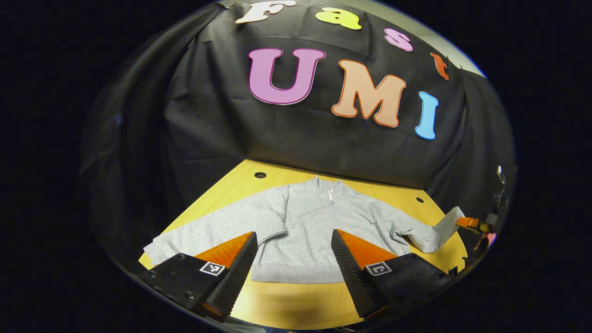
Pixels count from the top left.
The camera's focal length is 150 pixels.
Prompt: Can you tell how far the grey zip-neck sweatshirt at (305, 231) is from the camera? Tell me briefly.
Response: In this image, the depth of the grey zip-neck sweatshirt at (305, 231) is roughly 0.368 metres.

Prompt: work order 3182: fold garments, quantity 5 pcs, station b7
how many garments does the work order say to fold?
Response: 5 pcs

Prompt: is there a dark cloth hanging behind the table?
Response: yes, there is

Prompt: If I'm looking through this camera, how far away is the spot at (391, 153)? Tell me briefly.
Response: From the viewpoint of this photo, the spot at (391, 153) is 0.583 metres away.

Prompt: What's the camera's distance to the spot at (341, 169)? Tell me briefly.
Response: Seen from the camera, the spot at (341, 169) lies at a depth of 0.668 metres.

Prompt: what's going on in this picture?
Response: a fisheye view shows a grey long-sleeved top laid out on a wooden table, with two gripper fingers in front and colourful letters on a black backdrop.

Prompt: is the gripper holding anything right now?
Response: it doesn't seem to be holding anything, as its jaws are open over the grey top.

